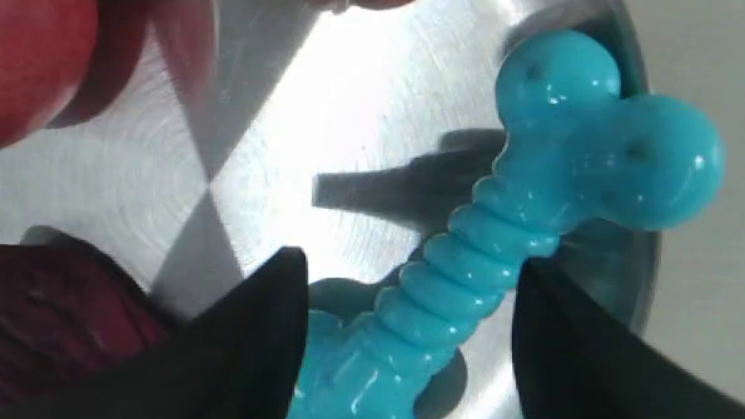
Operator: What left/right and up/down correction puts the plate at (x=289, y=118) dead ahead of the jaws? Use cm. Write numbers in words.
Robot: Left by three centimetres, up by one centimetre
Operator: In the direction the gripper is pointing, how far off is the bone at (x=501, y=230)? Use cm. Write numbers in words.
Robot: Three centimetres
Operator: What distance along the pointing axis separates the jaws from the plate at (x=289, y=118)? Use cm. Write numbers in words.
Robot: Eight centimetres
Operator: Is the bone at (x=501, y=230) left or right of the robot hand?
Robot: Right
